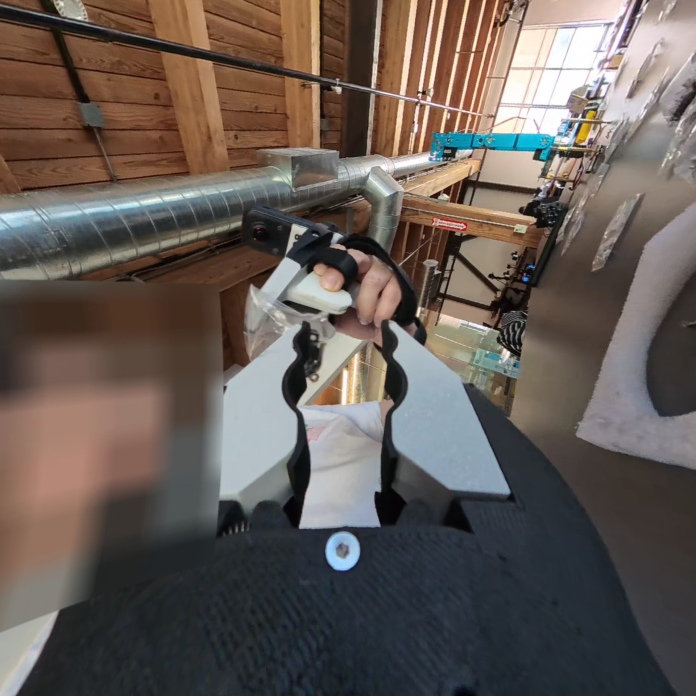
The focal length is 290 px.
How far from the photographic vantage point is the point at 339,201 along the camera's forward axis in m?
3.440

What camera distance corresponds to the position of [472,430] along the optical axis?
0.077 m

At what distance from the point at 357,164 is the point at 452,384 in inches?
139.23

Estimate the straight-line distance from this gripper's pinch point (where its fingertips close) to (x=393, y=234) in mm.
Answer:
3704

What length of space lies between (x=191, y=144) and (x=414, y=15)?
11.934ft

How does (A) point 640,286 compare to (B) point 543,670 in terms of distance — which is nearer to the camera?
(B) point 543,670

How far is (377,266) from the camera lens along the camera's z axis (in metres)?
0.269

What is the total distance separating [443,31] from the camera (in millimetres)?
4683

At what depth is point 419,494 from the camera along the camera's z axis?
0.068 meters

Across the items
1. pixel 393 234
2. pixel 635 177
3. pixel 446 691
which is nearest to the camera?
pixel 446 691

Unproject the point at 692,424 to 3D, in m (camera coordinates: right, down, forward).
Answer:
(0.104, 0.023, 0.088)

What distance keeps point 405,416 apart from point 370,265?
21.0 centimetres

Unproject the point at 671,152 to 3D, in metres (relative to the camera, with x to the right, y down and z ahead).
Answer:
(0.231, -0.140, 0.209)

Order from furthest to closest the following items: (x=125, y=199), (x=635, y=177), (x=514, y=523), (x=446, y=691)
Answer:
(x=125, y=199), (x=635, y=177), (x=514, y=523), (x=446, y=691)

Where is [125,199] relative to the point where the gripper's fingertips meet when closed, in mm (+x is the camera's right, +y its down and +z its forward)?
(-1055, -691, 1235)

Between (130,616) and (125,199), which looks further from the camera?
(125,199)

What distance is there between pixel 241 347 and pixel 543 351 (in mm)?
3038

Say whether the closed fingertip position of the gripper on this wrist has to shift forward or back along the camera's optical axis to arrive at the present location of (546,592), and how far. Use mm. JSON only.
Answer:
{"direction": "back", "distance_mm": 108}

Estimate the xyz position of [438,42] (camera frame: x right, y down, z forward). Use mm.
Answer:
(1352, -4559, 4365)

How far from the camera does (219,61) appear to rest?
1.579m

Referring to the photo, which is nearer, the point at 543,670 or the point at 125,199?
the point at 543,670

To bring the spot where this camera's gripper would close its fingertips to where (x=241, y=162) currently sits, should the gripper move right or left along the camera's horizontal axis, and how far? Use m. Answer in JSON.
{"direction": "left", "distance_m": 0.939}

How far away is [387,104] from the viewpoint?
4076 millimetres

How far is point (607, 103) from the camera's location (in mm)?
641

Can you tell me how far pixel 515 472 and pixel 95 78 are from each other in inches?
102.57

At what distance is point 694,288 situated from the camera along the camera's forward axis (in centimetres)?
13.2

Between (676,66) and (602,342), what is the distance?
30.4 centimetres
